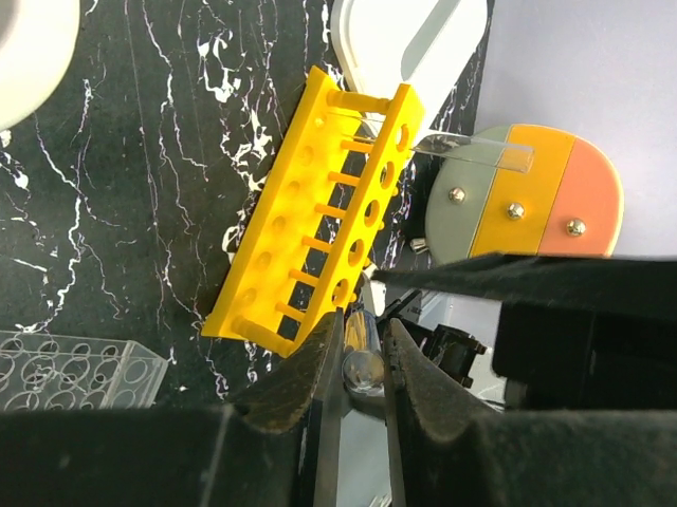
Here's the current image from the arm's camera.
Prompt: How far away from the viewer does the spot at pixel (633, 392) sit?
(A) 24 centimeters
(B) 16 centimeters
Response: B

Prompt: Hey, which is nearer the camera, the spot at pixel (449, 288) or the spot at pixel (202, 149)?
(A) the spot at pixel (449, 288)
(B) the spot at pixel (202, 149)
Response: A

Prompt: So how far away from us is the spot at pixel (651, 123) in this picture?
(A) 32 centimeters
(B) 63 centimeters
(C) 16 centimeters
Response: B

Prompt: What is the depth value of the spot at pixel (527, 369)?
(A) 20 centimeters
(B) 36 centimeters
Response: A

Prompt: depth from camera for the spot at pixel (272, 266)
(A) 6 centimeters
(B) 21 centimeters
(C) 12 centimeters
(D) 39 centimeters
Response: D

Prompt: What's the depth to the spot at pixel (467, 458)?
(A) 7 centimeters
(B) 1 centimeter
(C) 3 centimeters
(D) 14 centimeters
Response: C

Prompt: How much distance lies between the spot at pixel (467, 458) and the spot at pixel (272, 266), point to point?
(A) 4 centimeters
(B) 9 centimeters
(C) 18 centimeters
(D) 36 centimeters
Response: D

Prompt: So how far is the spot at pixel (527, 369) from the spot at pixel (202, 149)?
(A) 39 centimeters
(B) 97 centimeters
(C) 24 centimeters
(D) 61 centimeters
Response: C

